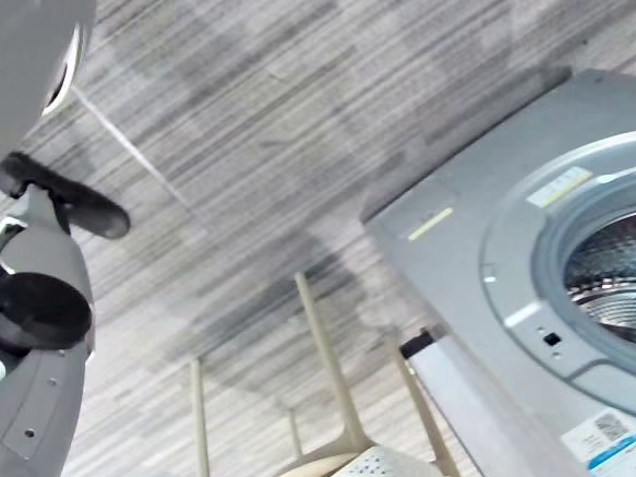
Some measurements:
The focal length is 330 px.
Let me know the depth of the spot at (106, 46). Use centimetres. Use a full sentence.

Along the camera's viewing axis, the spot at (106, 46) is 57.5 cm out.

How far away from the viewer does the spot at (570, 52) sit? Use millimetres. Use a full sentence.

From the viewpoint of this photo, the spot at (570, 52) is 787 mm away.

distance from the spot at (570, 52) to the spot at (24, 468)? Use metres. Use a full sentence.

A string stretched from the spot at (570, 52) to the spot at (24, 468) would measure 1.134 m.

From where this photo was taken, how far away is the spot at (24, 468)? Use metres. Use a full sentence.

The depth of the spot at (24, 468) is 0.201 m.

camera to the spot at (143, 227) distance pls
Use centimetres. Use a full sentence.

The camera is separated from the spot at (143, 227) by 73.0 cm.

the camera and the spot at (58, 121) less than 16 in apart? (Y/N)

N.

